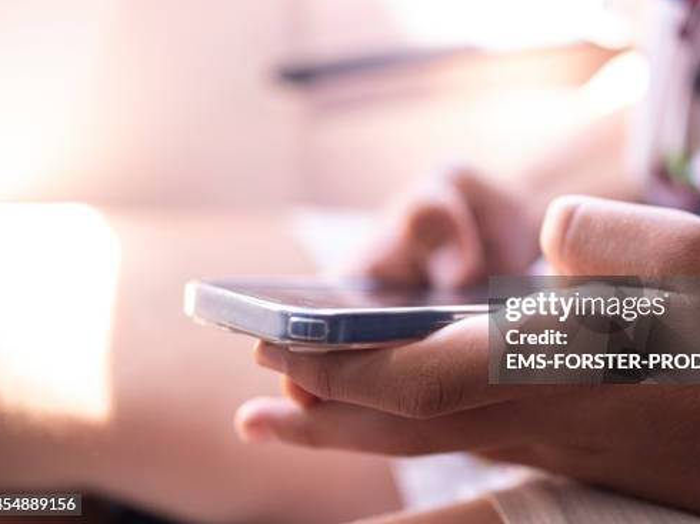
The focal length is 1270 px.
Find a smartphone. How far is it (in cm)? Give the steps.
Location: (327, 311)
Edge pixels: (187, 306), (487, 311)
Apparent span = sqrt((487 - 187)**2 + (311 - 306)**2) = 300 px
Physical span ~ 8.5 cm
Depth = focal length * physical span / apparent span = 1270 * 8.5 / 300 = 36.0 cm
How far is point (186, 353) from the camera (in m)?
0.484
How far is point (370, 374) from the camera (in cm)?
35.1
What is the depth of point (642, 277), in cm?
35.5
